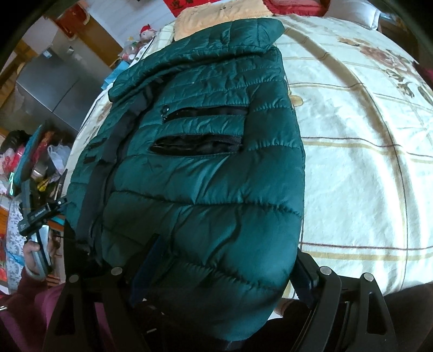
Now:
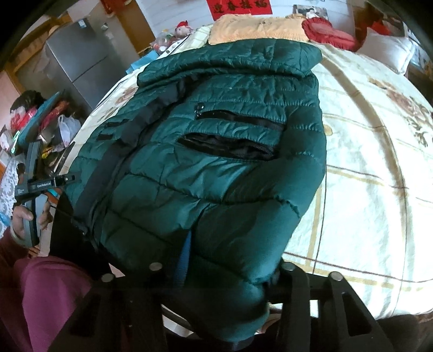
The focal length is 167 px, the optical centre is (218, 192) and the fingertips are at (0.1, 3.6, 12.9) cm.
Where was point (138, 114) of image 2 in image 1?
[113, 131]
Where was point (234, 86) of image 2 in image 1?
[196, 80]
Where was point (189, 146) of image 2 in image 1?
[160, 152]
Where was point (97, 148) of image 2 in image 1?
[84, 171]
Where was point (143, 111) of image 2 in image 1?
[118, 127]
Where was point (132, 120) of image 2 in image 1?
[108, 138]
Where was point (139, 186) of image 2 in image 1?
[124, 201]
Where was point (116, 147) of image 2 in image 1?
[100, 167]
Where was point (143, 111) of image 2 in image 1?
[117, 126]
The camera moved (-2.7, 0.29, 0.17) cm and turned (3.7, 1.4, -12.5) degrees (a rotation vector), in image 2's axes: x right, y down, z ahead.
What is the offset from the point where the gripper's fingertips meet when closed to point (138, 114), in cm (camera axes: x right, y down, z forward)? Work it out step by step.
In image 1: (113, 131)
Lens distortion: too large to triangulate
Estimated depth ≈ 23.7 cm
Right of the camera ≈ -13.4 cm
Down from the camera ≈ -13.0 cm
Offset = (right, down, depth) − fingertips = (-13.4, -13.0, 23.7) − (0.1, 3.6, 12.9) = (-13.5, -16.6, 10.8) cm
Between the fingers? no
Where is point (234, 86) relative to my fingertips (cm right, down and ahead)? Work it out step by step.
In image 1: (196, 80)
Lens distortion: too large to triangulate
Estimated depth ≈ 22.0 cm
Right of the camera ≈ 2.5 cm
Down from the camera ≈ -16.3 cm
Offset = (right, down, depth) − fingertips = (2.5, -16.3, 22.0) − (0.1, 3.6, 12.9) = (2.4, -19.9, 9.1) cm
Between the fingers? no
